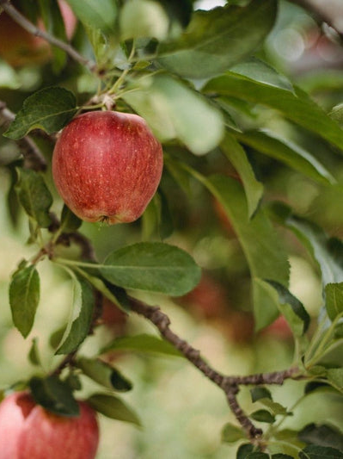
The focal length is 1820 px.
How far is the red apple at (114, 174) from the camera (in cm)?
110.2
